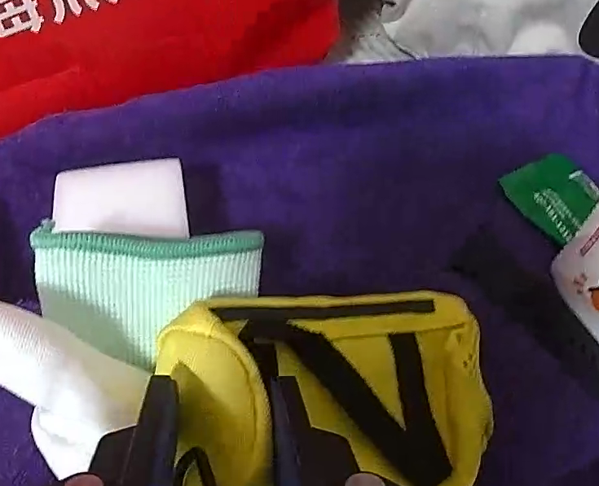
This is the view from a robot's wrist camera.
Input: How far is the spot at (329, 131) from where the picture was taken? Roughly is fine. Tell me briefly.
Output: The depth is 224 millimeters.
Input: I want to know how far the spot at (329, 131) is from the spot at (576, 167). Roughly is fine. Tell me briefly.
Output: ~130 millimeters
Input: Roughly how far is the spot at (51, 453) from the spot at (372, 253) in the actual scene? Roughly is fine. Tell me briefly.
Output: I'd say 139 millimeters.
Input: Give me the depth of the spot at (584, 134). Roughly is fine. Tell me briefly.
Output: Roughly 231 millimeters from the viewpoint.
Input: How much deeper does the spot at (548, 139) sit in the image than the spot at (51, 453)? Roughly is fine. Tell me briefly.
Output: I'd say 109 millimeters.
